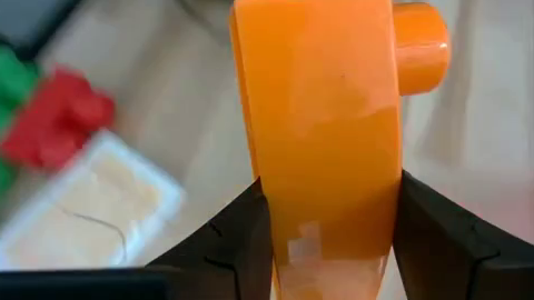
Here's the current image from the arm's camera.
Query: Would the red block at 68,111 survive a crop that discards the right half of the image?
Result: yes
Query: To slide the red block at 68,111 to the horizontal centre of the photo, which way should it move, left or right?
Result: right
